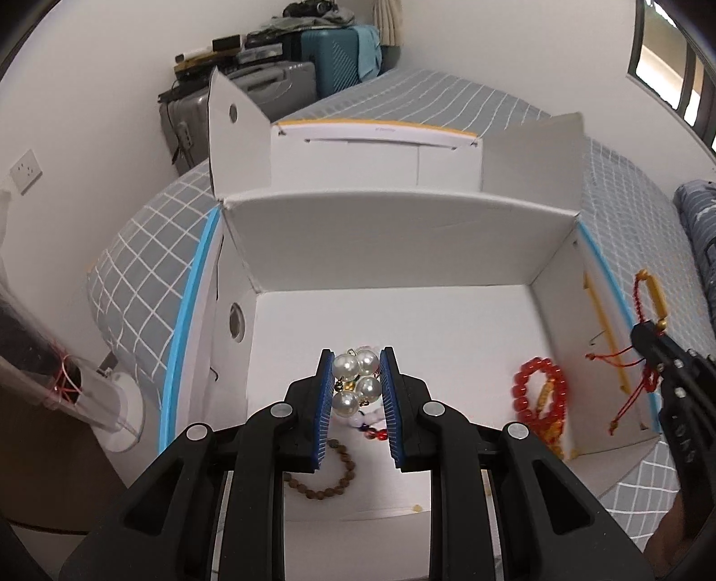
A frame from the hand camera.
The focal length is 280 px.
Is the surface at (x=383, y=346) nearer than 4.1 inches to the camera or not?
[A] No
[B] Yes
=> A
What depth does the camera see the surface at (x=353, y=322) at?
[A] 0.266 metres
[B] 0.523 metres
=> A
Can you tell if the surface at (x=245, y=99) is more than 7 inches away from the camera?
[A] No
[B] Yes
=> B
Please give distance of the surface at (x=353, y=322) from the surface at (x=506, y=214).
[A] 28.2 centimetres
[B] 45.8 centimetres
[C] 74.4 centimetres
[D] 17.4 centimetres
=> D
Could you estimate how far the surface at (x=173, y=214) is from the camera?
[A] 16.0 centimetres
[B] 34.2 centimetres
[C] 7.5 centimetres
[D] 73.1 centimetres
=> B
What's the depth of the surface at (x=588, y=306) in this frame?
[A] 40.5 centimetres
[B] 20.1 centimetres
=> B
